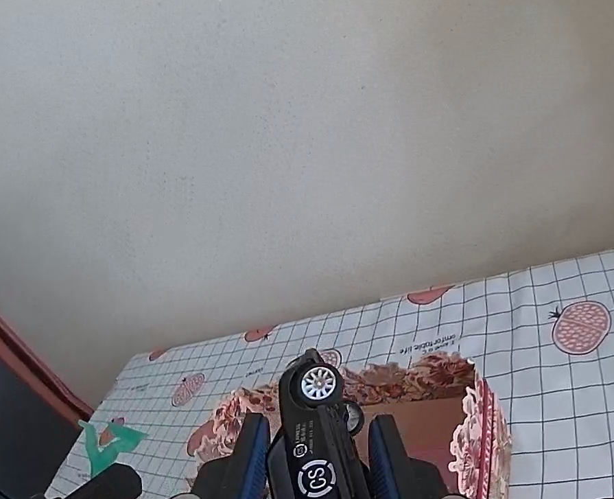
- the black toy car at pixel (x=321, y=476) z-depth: 9.1 cm
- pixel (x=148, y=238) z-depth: 76.6 cm
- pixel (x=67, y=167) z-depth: 73.5 cm
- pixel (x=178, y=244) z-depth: 74.2 cm
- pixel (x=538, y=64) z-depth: 37.4 cm
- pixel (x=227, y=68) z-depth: 51.4 cm
